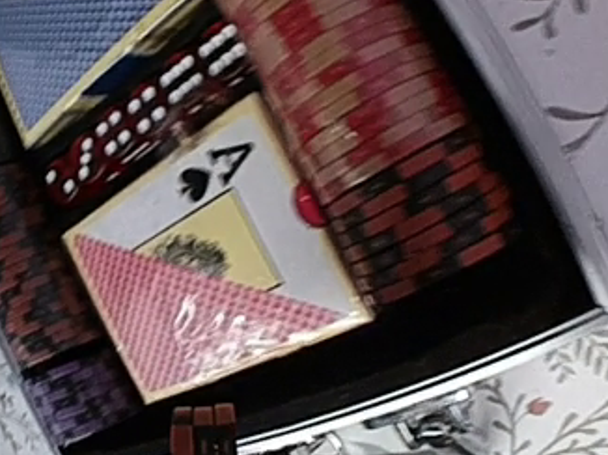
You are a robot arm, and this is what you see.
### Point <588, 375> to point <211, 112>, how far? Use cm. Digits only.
12.5

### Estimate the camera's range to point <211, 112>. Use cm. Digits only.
17.0

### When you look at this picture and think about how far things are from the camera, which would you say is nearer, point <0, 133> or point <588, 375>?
point <588, 375>

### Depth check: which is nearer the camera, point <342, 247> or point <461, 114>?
point <461, 114>

